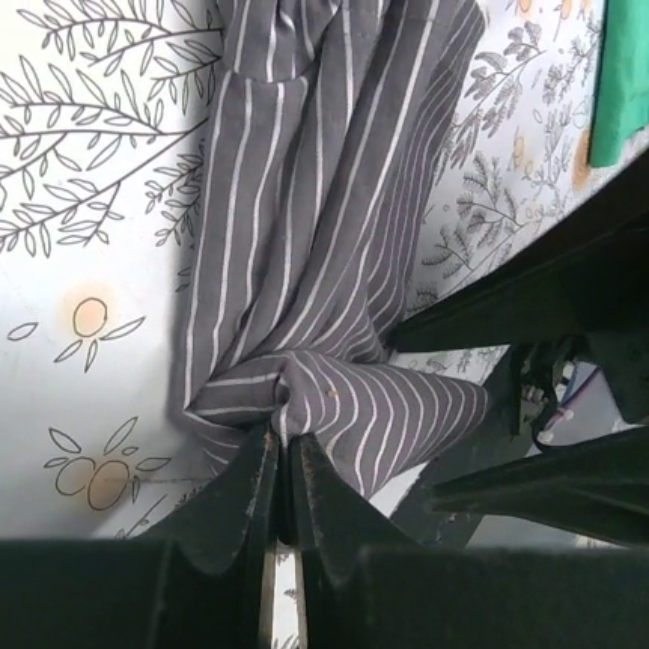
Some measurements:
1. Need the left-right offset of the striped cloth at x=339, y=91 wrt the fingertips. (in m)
From here, 0.013m right.
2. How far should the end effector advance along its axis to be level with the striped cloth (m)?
About 0.058m.
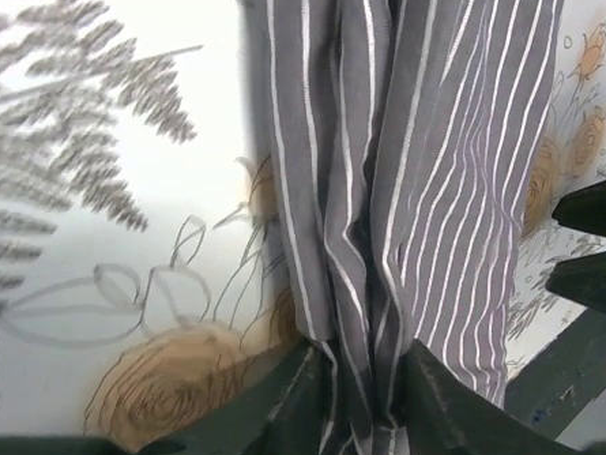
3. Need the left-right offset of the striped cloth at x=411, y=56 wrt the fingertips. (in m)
From here, 0.011m right.
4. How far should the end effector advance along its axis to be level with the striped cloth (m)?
About 0.025m.
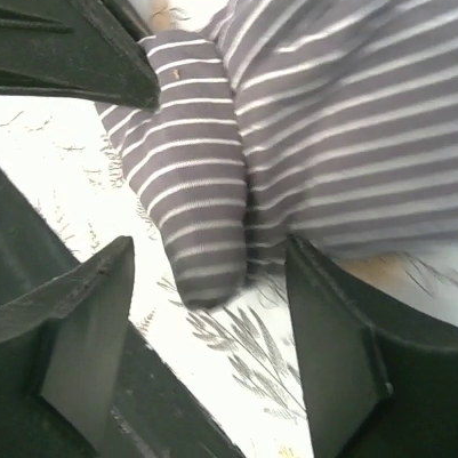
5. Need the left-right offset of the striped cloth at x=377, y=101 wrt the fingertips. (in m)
From here, 0.047m right.
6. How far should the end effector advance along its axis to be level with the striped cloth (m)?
About 0.017m.
